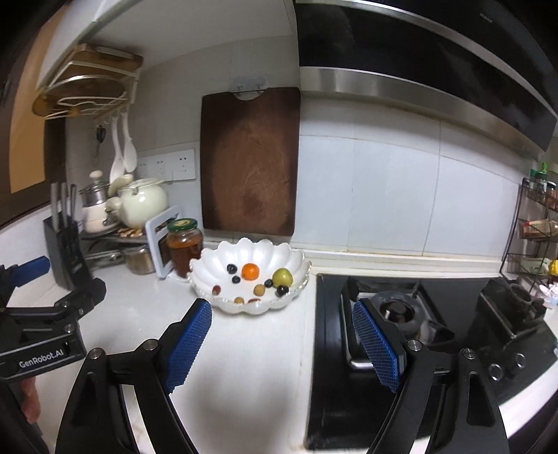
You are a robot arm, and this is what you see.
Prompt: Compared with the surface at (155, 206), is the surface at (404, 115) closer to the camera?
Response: Yes

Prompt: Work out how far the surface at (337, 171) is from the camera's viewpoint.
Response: Approx. 52 cm

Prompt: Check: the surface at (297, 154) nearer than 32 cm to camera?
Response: No

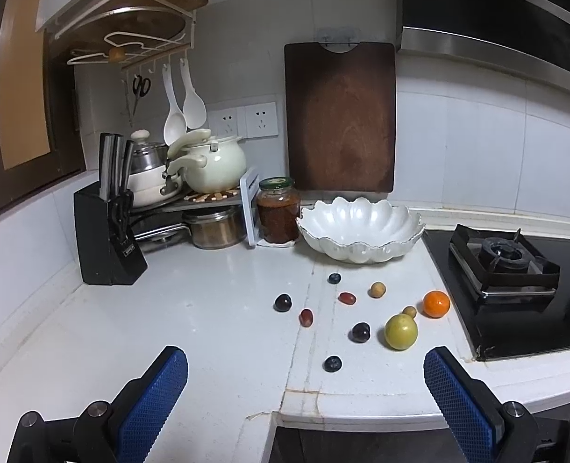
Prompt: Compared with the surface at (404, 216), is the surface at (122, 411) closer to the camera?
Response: Yes

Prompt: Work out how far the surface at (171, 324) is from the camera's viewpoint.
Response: Approx. 44 cm

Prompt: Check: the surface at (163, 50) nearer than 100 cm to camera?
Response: Yes

